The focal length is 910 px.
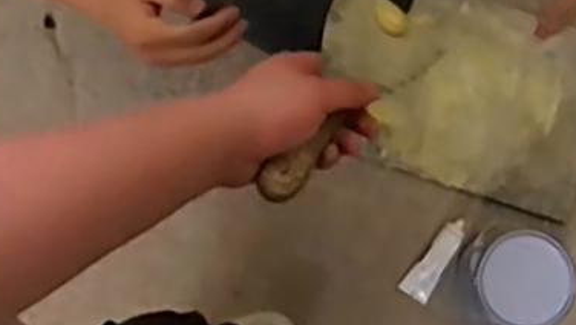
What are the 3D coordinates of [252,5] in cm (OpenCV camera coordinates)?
(-4.6, -20.5, 118.0)

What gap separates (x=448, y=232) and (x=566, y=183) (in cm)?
23.1

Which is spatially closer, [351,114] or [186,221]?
[351,114]

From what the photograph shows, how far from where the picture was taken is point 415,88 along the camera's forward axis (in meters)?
1.551

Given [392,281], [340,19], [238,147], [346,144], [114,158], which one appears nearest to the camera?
[114,158]

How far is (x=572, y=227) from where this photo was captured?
5.143 feet

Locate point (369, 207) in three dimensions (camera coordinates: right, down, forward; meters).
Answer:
(0.139, 0.076, 1.528)

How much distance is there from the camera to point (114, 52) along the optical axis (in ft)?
5.065

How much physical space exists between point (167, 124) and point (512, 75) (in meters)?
1.138

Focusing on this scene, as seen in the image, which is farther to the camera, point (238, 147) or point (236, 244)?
point (236, 244)

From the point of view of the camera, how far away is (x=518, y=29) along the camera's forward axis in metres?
1.559

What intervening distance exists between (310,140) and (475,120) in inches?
38.97

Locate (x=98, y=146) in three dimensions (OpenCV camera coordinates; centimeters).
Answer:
(-10.0, -0.9, 49.5)

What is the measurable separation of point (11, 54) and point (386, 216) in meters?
0.704

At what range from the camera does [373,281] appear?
1.529 m

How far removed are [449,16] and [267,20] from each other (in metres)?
0.497

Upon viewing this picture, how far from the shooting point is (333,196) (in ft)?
5.004

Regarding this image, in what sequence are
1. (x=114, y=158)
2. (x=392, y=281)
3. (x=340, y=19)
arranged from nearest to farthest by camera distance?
(x=114, y=158) < (x=340, y=19) < (x=392, y=281)

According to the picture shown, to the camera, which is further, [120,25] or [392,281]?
[392,281]

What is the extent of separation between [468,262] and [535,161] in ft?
0.703

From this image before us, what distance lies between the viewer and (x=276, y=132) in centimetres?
58.4

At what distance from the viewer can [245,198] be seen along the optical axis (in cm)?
153.6

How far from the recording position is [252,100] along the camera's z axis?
57.0 cm
